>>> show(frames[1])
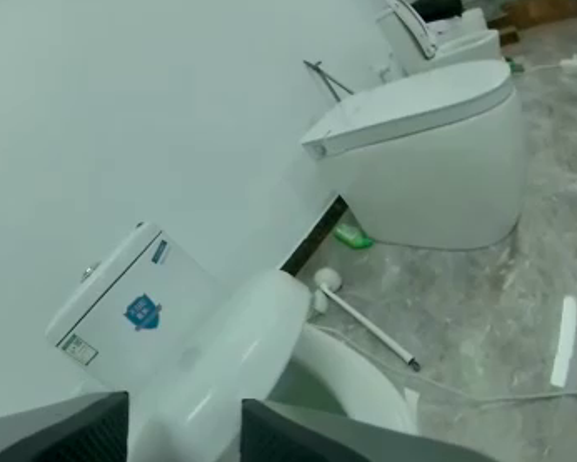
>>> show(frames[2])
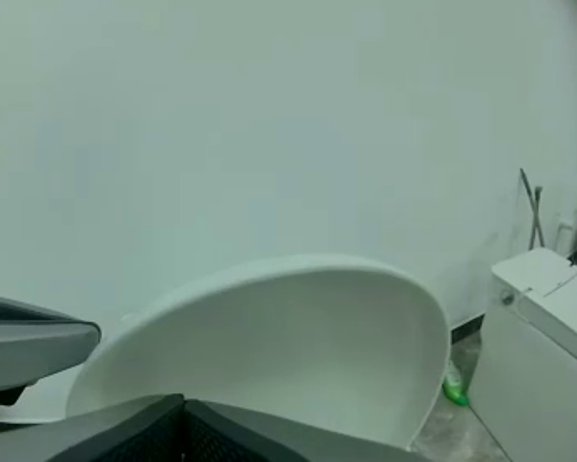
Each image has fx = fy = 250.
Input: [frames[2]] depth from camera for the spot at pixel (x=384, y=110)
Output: About 649 mm from the camera.
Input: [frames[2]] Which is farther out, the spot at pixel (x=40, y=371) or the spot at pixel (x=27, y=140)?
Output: The spot at pixel (x=27, y=140).
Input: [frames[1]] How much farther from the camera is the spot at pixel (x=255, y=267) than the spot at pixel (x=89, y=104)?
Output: About 402 mm further away.
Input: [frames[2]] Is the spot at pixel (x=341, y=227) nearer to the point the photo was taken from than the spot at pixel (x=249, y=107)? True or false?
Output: False
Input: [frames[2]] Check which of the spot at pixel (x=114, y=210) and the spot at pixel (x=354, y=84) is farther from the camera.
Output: The spot at pixel (x=354, y=84).
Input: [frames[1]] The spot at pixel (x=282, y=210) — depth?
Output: It's 1153 mm away.
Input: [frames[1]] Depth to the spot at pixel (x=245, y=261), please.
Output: Roughly 1026 mm from the viewpoint.
